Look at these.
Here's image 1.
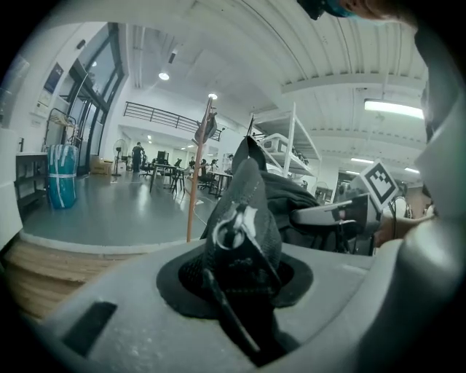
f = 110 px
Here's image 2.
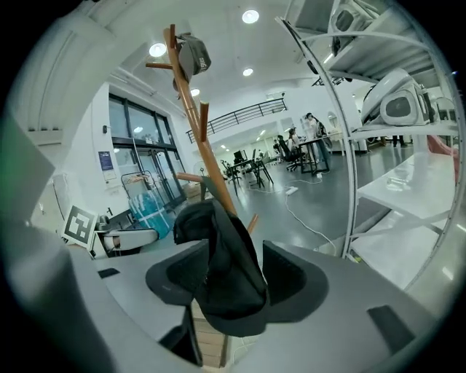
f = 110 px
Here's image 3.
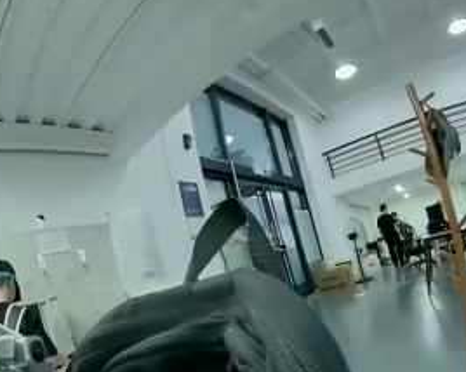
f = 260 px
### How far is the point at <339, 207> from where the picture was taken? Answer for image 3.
6.25 m

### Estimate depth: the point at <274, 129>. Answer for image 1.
1.38 m

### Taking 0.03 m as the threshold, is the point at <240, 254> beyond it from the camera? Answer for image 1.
yes

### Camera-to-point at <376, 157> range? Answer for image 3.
6.05 m

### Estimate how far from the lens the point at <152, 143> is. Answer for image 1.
4.78 m

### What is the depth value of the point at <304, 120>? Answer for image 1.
2.35 m

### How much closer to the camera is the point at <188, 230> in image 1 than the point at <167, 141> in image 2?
3.49 m

